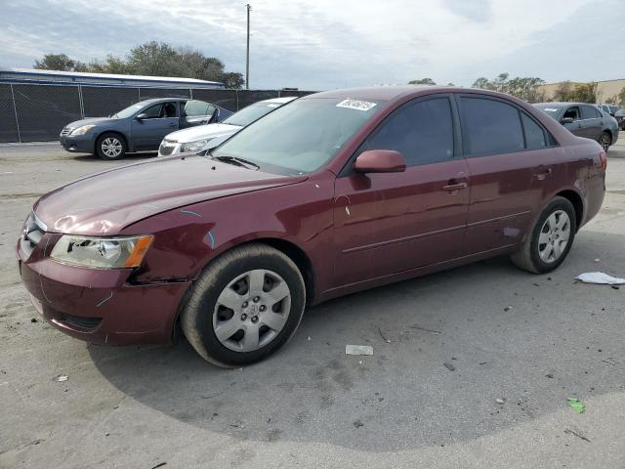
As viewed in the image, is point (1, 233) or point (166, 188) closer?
point (166, 188)

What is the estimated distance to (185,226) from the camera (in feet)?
8.48

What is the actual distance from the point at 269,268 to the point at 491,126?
237 centimetres

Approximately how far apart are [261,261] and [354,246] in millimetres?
714

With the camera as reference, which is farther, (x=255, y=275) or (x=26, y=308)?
(x=26, y=308)

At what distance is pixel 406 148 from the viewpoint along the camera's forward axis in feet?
11.7

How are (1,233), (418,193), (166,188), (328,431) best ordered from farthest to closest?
(1,233)
(418,193)
(166,188)
(328,431)

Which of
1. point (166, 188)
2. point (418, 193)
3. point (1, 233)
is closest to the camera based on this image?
point (166, 188)

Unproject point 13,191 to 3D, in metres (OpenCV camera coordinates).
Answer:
(-4.85, -0.69, 8.08)

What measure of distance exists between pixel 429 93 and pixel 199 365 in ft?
8.34

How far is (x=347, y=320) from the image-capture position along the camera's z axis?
11.8ft

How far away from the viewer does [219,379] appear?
2.83m

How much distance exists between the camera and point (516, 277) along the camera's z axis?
4.59 m

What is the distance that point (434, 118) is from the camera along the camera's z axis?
3.75 m

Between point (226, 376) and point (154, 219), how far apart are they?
39.2 inches

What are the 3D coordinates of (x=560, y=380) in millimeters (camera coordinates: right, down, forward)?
(1433, 845, 2883)

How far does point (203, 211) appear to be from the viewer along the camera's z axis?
2.66 meters

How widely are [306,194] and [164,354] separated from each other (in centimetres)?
132

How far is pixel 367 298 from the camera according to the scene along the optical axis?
4.00 meters

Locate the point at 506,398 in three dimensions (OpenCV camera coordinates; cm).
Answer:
(105, 89, 271)

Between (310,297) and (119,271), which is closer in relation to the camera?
(119,271)

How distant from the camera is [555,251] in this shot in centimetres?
466

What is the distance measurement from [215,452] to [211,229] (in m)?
1.09
